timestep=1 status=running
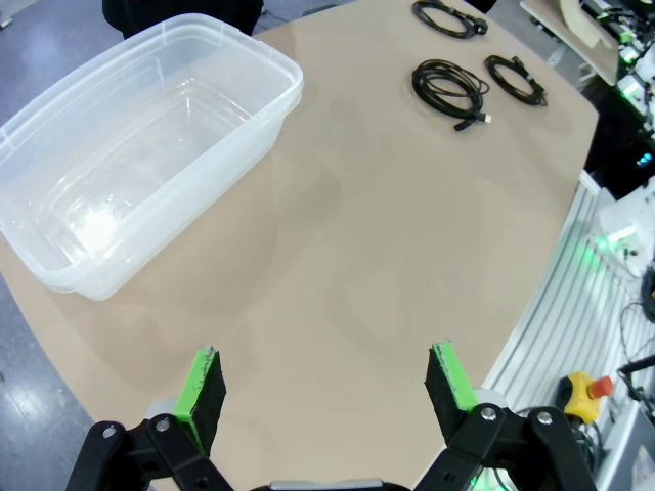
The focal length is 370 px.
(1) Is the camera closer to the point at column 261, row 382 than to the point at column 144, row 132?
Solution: yes
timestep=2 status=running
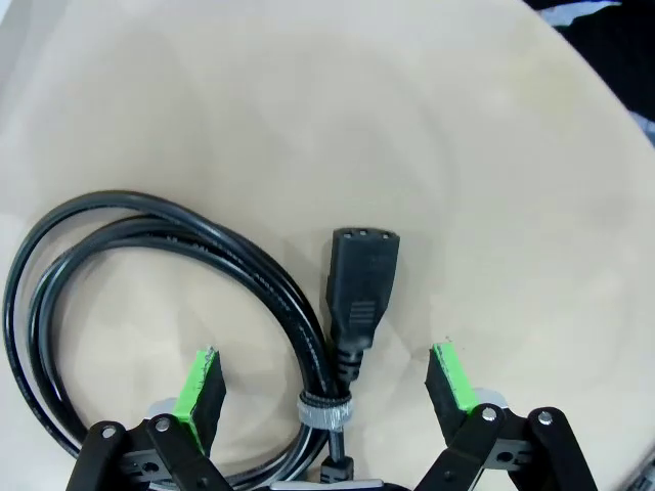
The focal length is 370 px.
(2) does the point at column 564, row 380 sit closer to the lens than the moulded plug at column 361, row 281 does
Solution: no
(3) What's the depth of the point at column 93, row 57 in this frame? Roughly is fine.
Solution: about 11 cm
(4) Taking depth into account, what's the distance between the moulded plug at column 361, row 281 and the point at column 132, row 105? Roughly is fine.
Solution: about 11 cm
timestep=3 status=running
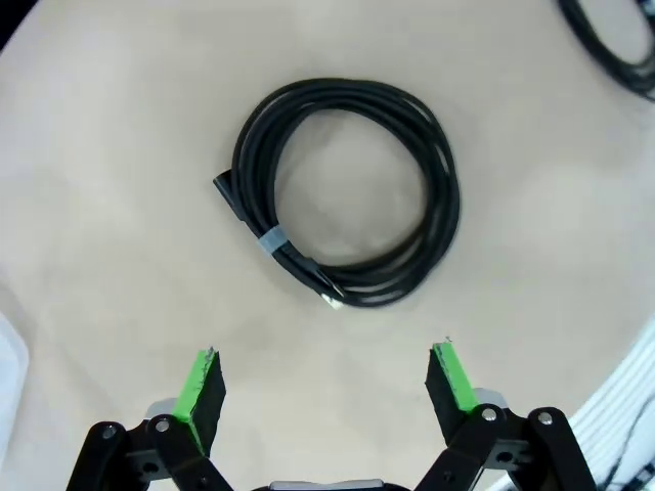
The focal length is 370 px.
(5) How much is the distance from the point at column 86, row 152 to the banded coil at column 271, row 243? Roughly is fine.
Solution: about 15 cm
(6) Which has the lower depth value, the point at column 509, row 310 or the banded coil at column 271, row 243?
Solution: the banded coil at column 271, row 243
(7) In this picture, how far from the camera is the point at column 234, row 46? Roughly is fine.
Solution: about 21 cm
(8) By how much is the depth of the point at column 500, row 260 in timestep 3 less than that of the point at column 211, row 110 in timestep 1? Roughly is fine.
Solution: 21 cm
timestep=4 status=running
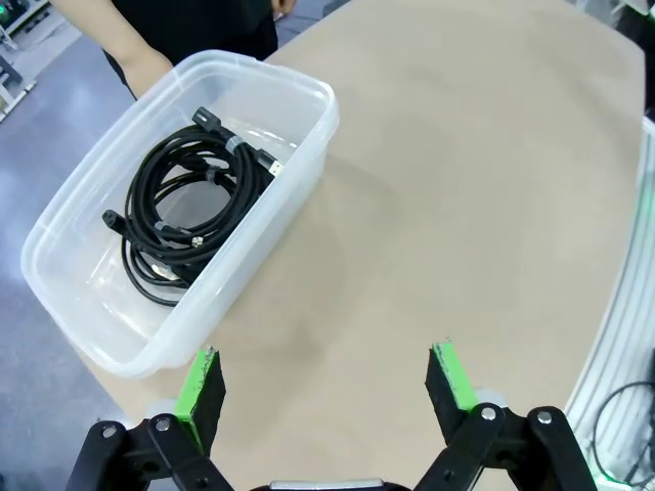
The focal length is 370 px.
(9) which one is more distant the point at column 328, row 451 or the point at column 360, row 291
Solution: the point at column 360, row 291
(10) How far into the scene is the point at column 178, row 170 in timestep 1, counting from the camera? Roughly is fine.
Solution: about 40 cm
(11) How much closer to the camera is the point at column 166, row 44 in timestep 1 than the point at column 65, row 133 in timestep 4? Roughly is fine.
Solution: 137 cm
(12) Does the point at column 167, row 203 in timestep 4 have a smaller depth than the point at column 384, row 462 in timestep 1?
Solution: no
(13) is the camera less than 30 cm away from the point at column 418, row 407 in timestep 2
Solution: yes
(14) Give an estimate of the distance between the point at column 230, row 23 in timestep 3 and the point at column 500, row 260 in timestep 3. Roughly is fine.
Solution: about 24 cm
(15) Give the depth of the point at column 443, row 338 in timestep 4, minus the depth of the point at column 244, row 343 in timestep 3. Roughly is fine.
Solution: 12 cm
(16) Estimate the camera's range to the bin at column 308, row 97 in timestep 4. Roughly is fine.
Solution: about 36 cm
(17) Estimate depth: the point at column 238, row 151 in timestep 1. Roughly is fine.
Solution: about 35 cm
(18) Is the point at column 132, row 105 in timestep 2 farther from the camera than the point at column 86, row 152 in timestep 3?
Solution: no
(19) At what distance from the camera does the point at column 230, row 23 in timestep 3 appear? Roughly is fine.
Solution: about 21 cm
